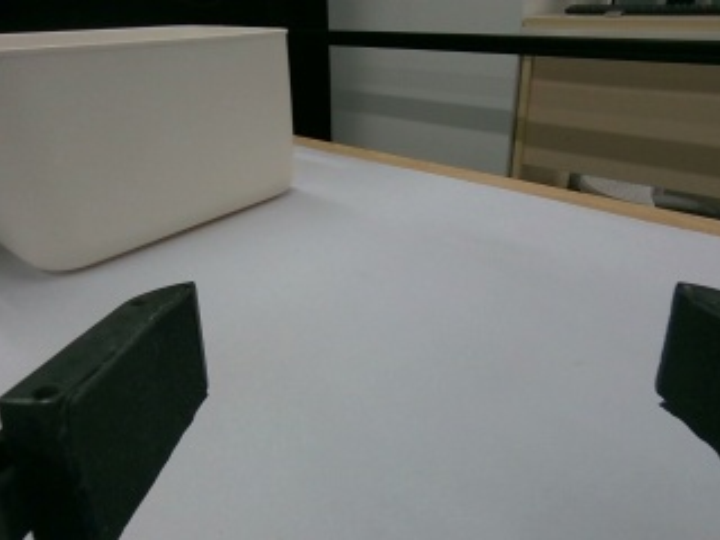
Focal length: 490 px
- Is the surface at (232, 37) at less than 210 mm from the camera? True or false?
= false
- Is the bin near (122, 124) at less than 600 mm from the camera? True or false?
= true
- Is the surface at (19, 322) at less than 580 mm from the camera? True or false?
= true
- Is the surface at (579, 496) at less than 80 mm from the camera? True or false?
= false
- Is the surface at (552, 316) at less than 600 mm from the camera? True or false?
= true
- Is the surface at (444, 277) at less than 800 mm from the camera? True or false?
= true
